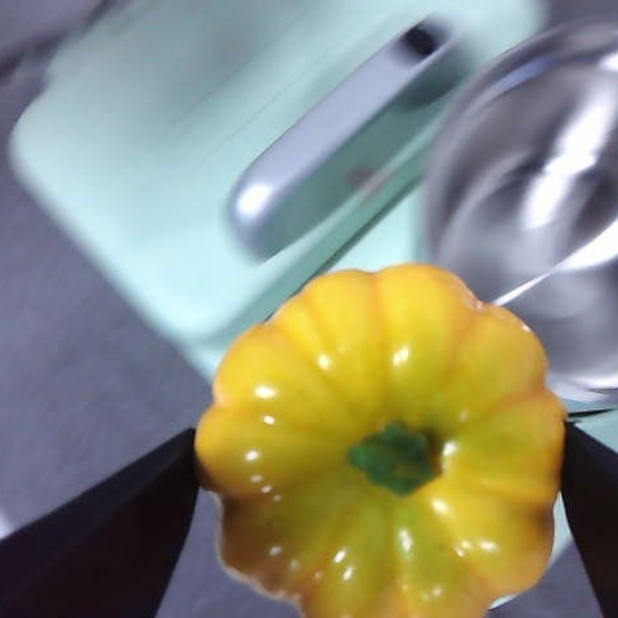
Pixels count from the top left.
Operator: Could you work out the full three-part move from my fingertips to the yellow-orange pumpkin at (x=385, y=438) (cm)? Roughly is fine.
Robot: 0 cm to the right / 2 cm up / 2 cm back.
